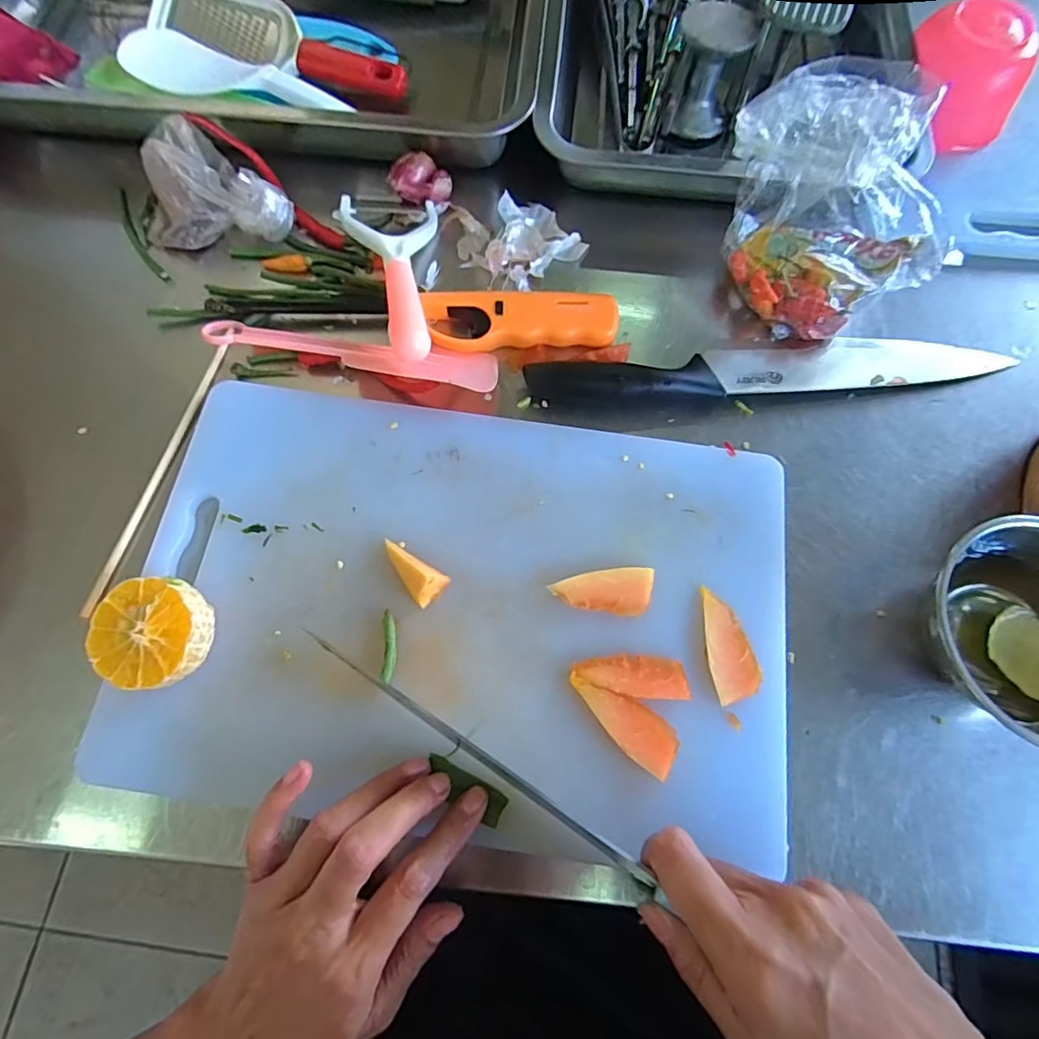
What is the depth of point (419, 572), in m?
0.280
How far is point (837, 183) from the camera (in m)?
0.301
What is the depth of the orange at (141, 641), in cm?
26.9
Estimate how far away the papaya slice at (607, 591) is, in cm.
29.0
